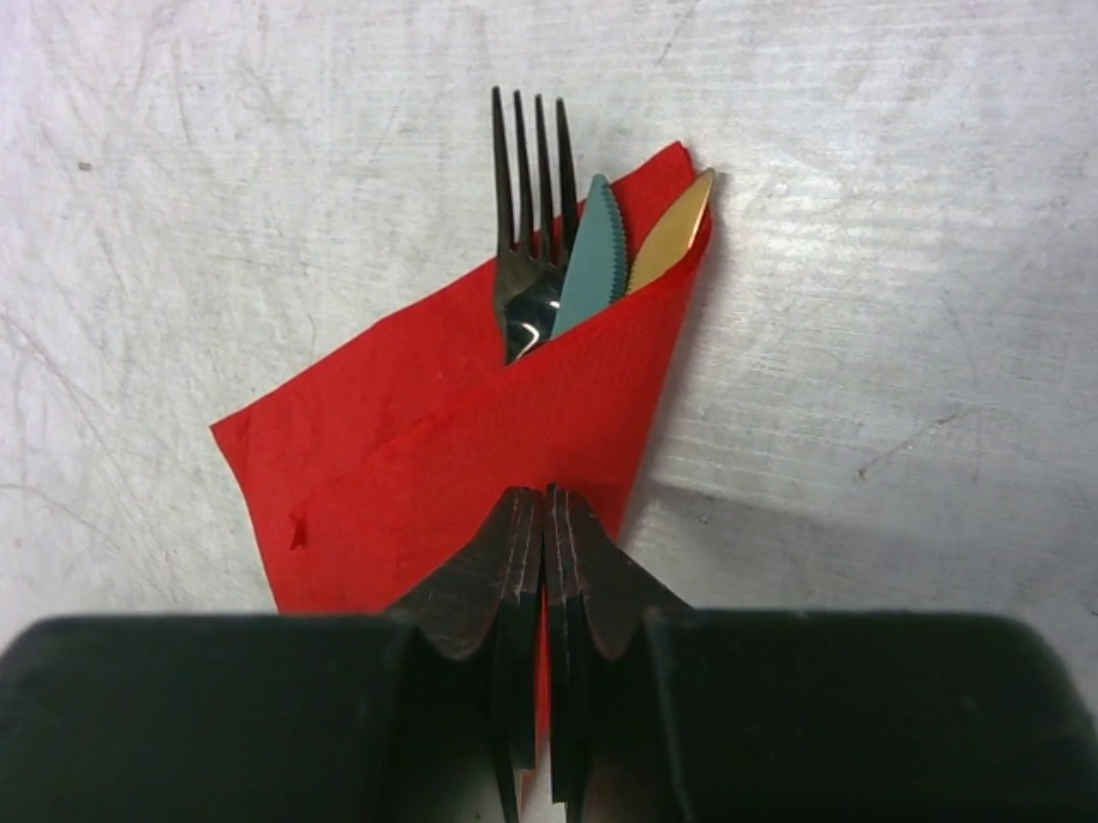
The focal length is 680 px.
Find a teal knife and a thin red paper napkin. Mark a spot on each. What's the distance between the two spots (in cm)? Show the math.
Teal knife: at (596, 264), depth: about 15.0 cm
Thin red paper napkin: at (371, 463), depth: about 20.6 cm
Difference across the image: about 8.1 cm
Depth difference = 20.6 - 15.0 = 5.6 cm
Straight-line distance = sqrt(difference across the image^2 + depth difference^2) = sqrt(8.1^2 + 5.6^2) = 9.8 cm
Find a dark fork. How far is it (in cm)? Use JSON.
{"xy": [532, 264], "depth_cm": 16.2}
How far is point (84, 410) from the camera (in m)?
0.317
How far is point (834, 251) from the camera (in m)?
0.134
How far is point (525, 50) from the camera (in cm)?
16.5
